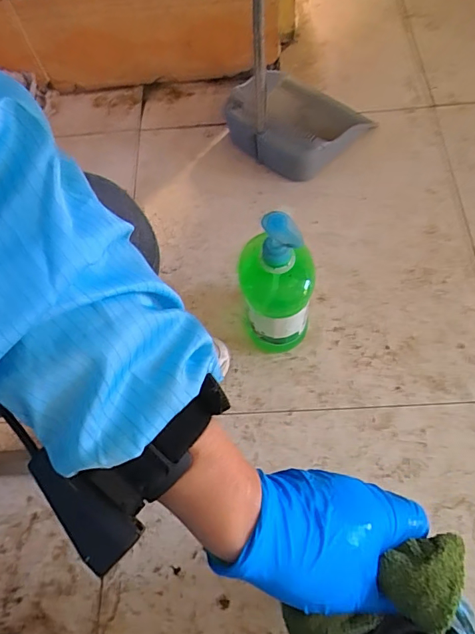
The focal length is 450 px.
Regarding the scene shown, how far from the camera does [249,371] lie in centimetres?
72.8

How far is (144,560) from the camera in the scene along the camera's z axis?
62.1 centimetres

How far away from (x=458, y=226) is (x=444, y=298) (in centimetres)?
17.3

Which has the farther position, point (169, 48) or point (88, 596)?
point (169, 48)

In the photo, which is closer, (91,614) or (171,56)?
(91,614)

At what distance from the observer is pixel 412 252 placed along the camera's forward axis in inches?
32.09

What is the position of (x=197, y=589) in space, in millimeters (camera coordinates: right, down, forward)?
(-52, 361, 598)

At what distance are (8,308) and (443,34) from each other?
131.9 centimetres

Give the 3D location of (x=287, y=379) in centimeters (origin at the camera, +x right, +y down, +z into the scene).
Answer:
(8.0, 10.0, 71.7)

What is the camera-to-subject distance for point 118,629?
0.591 meters

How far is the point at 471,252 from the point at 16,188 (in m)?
0.824

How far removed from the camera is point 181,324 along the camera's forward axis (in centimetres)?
23.5

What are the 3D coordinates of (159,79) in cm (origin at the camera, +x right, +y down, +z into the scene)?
(-18.2, -55.2, 105.2)

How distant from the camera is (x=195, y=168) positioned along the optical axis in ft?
3.034

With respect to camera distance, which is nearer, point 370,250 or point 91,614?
point 91,614

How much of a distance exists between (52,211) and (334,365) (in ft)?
1.978

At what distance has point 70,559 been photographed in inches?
24.92

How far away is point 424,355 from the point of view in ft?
2.370

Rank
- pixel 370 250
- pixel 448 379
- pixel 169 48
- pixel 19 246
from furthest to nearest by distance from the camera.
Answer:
pixel 169 48 > pixel 370 250 > pixel 448 379 > pixel 19 246

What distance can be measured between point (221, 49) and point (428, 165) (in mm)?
530

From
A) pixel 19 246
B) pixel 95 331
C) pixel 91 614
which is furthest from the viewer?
pixel 91 614

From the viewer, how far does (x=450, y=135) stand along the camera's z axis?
3.093ft

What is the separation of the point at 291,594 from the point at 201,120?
0.945 m
